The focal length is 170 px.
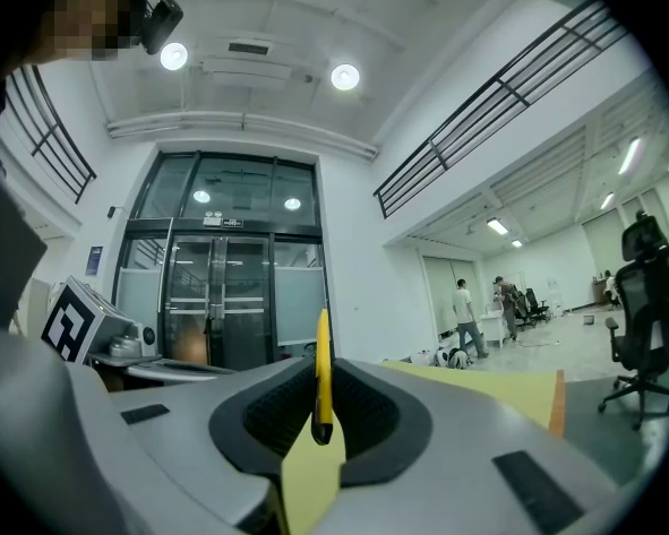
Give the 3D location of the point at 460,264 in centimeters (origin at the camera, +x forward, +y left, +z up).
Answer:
(441.6, -366.7, 13.7)

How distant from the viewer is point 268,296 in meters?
2.508

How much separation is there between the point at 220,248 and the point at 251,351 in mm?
1652

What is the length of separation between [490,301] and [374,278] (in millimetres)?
4346

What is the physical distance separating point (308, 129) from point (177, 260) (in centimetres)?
328.3

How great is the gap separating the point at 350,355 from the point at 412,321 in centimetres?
140.9

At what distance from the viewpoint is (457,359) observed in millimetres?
2369

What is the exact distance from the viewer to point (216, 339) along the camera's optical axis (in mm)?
2053

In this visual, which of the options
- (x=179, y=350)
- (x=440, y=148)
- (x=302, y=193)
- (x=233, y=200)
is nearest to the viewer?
(x=179, y=350)

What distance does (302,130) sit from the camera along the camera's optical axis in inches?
112.46

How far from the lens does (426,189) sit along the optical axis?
2.335m

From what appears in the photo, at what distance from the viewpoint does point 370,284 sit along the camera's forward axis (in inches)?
112.22

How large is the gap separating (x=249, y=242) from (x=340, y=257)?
1493mm

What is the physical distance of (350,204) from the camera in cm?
318.9

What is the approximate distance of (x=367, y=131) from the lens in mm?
3300

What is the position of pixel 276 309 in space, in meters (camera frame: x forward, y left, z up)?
(2.516, 0.888, -0.640)

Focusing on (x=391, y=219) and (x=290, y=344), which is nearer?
(x=290, y=344)

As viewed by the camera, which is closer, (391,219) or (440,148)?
(440,148)

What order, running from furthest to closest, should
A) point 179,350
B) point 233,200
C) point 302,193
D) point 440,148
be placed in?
point 302,193 → point 233,200 → point 440,148 → point 179,350

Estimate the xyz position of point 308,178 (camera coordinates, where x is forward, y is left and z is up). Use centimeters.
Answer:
(341.1, 54.0, 189.4)

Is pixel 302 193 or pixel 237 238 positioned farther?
pixel 302 193

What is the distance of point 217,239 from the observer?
2.410m

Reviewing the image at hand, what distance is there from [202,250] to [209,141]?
2182 millimetres
